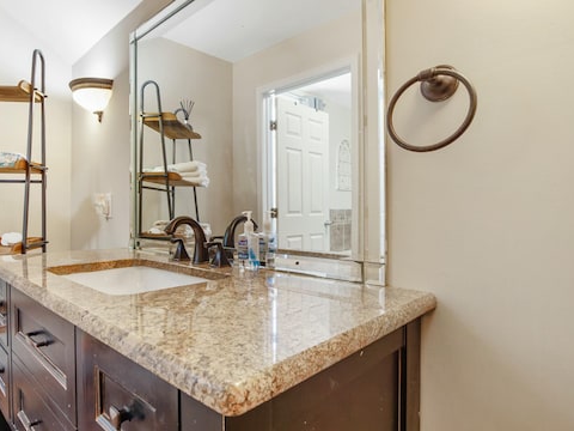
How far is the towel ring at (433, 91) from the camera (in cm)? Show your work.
Edges: (386, 108), (476, 108)
Physical span ~ 18.8 cm
Apparent span = 476 - 386 = 90 px
Focal length ~ 370 px
Distance = focal length * physical span / apparent span = 370 * 18.8 / 90 = 77.3 cm
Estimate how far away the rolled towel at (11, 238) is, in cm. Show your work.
Edges: (0, 240), (22, 238)
Physical span ~ 11.0 cm
Apparent span = sqrt((22 - 0)**2 + (240 - 238)**2) = 22 px
Distance = focal length * physical span / apparent span = 370 * 11.0 / 22 = 185.0 cm
